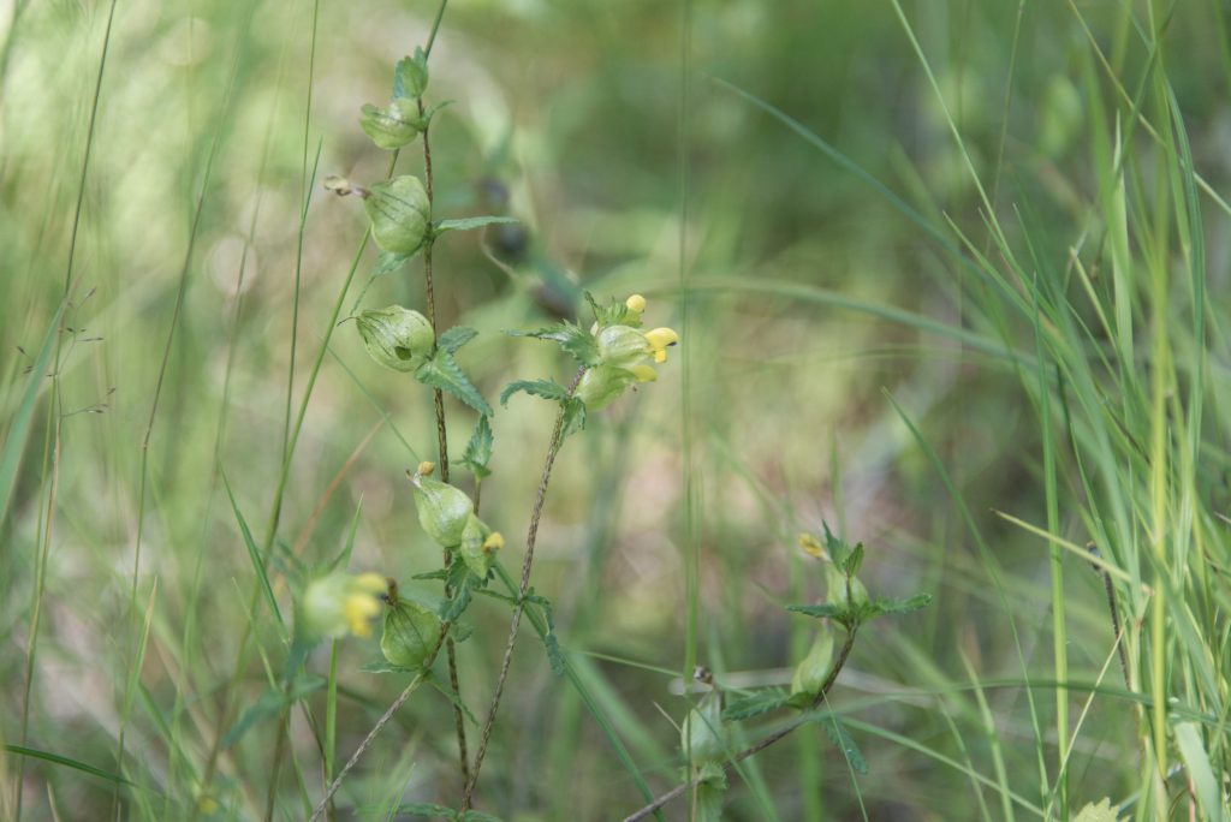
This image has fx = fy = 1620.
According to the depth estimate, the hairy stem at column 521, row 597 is 27.8 cm from the camera.
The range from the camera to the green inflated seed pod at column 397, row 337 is 28.3 cm.
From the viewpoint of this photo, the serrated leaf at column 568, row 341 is 27.8 cm away.
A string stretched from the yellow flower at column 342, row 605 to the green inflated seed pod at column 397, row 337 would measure 5.6 cm.
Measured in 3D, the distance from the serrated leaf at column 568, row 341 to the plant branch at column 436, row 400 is 3.1 cm.
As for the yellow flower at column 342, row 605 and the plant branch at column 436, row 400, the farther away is the plant branch.
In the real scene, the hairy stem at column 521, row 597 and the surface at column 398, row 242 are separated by 6.5 cm, point to point.
